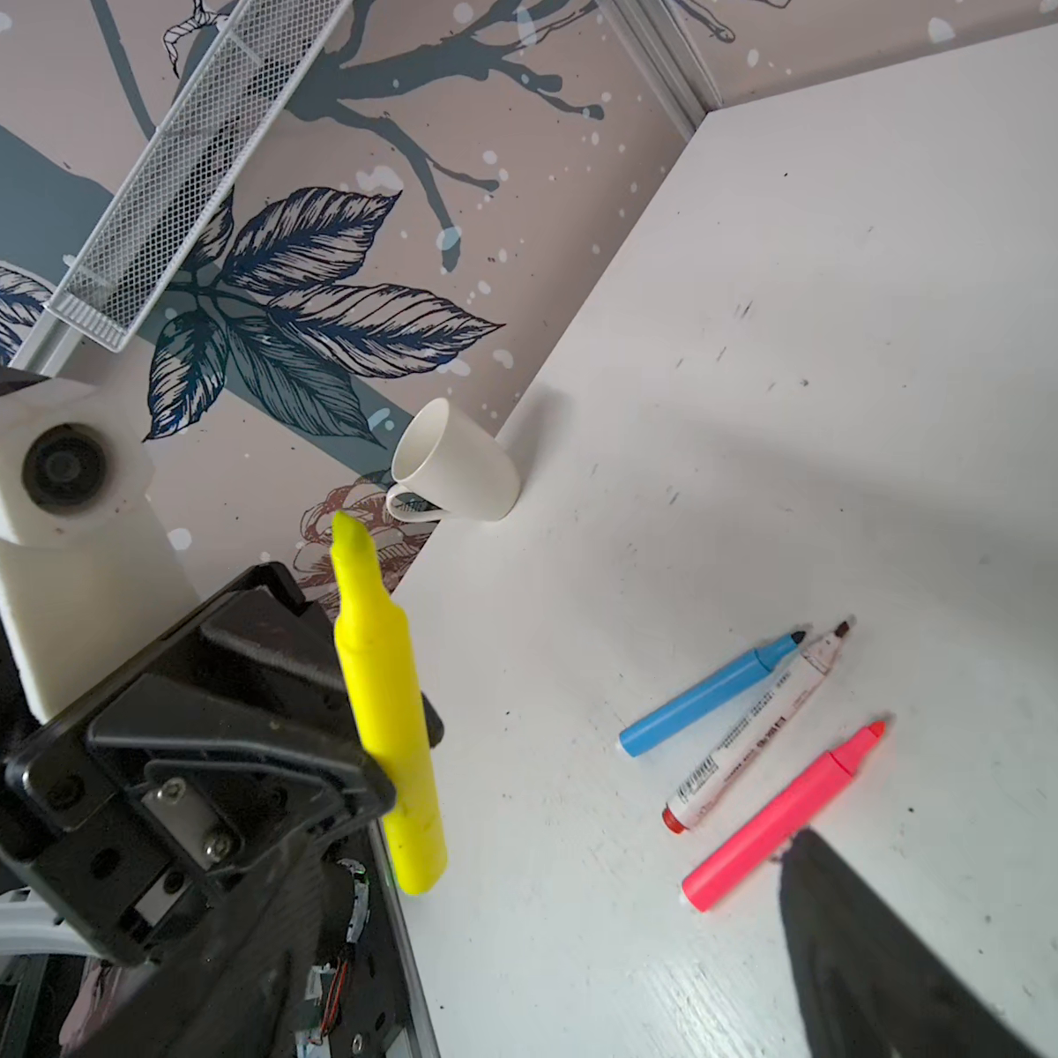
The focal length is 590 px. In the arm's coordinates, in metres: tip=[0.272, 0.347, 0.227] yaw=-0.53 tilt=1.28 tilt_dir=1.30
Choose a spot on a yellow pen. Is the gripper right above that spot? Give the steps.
Yellow pen: at (373, 633)
Spot straight below the gripper: (936, 991)
Offset right in the picture ≈ -0.025 m
Offset up in the picture ≈ 0.037 m
Picture right, in the arm's axes = (cos(yaw), sin(yaw)) = (cos(-0.53), sin(-0.53)) = (0.863, -0.506)
Picture up, in the arm's axes = (-sin(yaw), cos(yaw)) = (0.506, 0.863)
Move = offset right × picture right + offset up × picture up = -0.025 × (0.863, -0.506) + 0.037 × (0.506, 0.863) = (-0.003, 0.045) m
New position = tip + move = (0.272, 0.347) + (-0.003, 0.045) = (0.269, 0.392) m
Length of the move = √((-0.003)² + 0.045²) = 0.045 m
Lined up (within 0.02 m)? 0.045 ≥ 0.02, so no
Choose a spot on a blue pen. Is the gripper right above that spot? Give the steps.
Blue pen: at (756, 663)
Spot straight below the gripper: (936, 991)
Offset right in the picture ≈ -0.033 m
Offset up in the picture ≈ 0.130 m
Picture right, in the arm's axes = (cos(yaw), sin(yaw)) = (cos(-0.53), sin(-0.53)) = (0.863, -0.506)
Picture up, in the arm's axes = (-sin(yaw), cos(yaw)) = (0.506, 0.863)
Move = offset right × picture right + offset up × picture up = -0.033 × (0.863, -0.506) + 0.130 × (0.506, 0.863) = (0.037, 0.129) m
New position = tip + move = (0.272, 0.347) + (0.037, 0.129) = (0.309, 0.476) m
Length of the move = √(0.037² + 0.129²) = 0.134 m
Lined up (within 0.02 m)? 0.134 ≥ 0.02, so no
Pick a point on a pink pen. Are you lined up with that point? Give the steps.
Pink pen: at (791, 809)
Spot straight below the gripper: (936, 991)
Offset right in the picture ≈ -0.033 m
Offset up in the picture ≈ 0.063 m
Picture right, in the arm's axes = (cos(yaw), sin(yaw)) = (cos(-0.53), sin(-0.53)) = (0.863, -0.506)
Picture up, in the arm's axes = (-sin(yaw), cos(yaw)) = (0.506, 0.863)
Move = offset right × picture right + offset up × picture up = -0.033 × (0.863, -0.506) + 0.063 × (0.506, 0.863) = (0.003, 0.071) m
New position = tip + move = (0.272, 0.347) + (0.003, 0.071) = (0.275, 0.418) m
Length of the move = √(0.003² + 0.071²) = 0.071 m
Lined up (within 0.02 m)? 0.071 ≥ 0.02, so no
